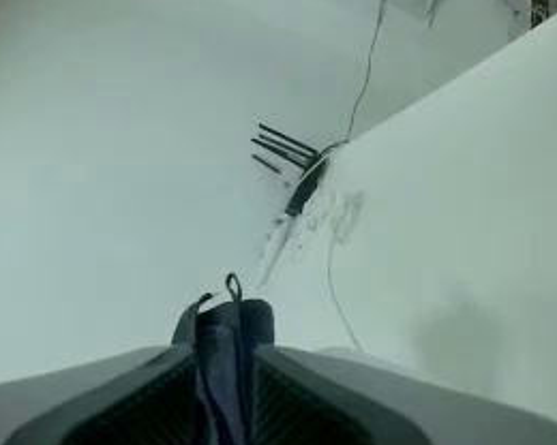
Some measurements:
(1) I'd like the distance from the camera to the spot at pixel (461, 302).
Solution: Its depth is about 24.3 cm.
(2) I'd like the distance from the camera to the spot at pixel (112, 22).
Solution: Its depth is about 103.9 cm.
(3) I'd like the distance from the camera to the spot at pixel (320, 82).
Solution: Its depth is about 116.8 cm.
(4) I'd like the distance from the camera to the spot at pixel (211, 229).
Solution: Its depth is about 110.6 cm.
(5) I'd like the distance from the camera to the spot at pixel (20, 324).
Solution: Its depth is about 98.5 cm.
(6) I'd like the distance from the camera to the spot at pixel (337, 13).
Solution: Its depth is about 99.1 cm.
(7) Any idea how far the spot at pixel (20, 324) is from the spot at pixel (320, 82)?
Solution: That's roughly 148.8 cm.
